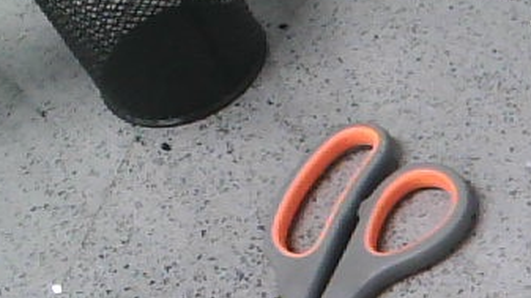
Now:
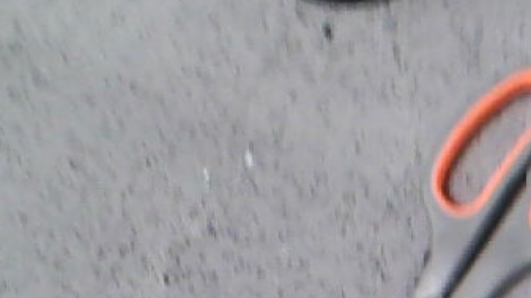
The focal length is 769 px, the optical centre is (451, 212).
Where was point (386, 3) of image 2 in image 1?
[217, 114]
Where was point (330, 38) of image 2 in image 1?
[168, 152]
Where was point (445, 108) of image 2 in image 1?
[279, 182]
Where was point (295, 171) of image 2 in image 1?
[145, 266]
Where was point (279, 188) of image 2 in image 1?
[131, 285]
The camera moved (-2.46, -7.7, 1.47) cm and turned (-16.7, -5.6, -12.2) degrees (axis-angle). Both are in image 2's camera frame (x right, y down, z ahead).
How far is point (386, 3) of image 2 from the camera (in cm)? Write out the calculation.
In image 1: (217, 114)
Lens distortion: small
With the camera's turn undone = (217, 114) rotated by (16.7, 5.6, 12.2) degrees = (332, -167)
Disparity in y = -167 - 3 = -170 px
Pixels from centre = -167 - 212 = -379 px
Depth = (focal length · move down - pixels from centre · move ahead) / disparity = (769 · (-7.7) - (-379) · 1.47) / (-170) = (-5921.3 - (-557.13)) / (-170) = -5364.17 / (-170) = 31.6 cm
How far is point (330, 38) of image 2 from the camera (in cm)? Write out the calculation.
In image 1: (168, 152)
Lens distortion: small
With the camera's turn undone = (168, 152) rotated by (16.7, 5.6, 12.2) degrees = (276, -134)
Disparity in y = -134 - 38 = -172 px
Pixels from centre = -134 - 212 = -346 px
Depth = (focal length · move down - pixels from centre · move ahead) / disparity = (769 · (-7.7) - (-346) · 1.47) / (-172) = (-5921.3 - (-508.62)) / (-172) = -5412.68 / (-172) = 31.5 cm
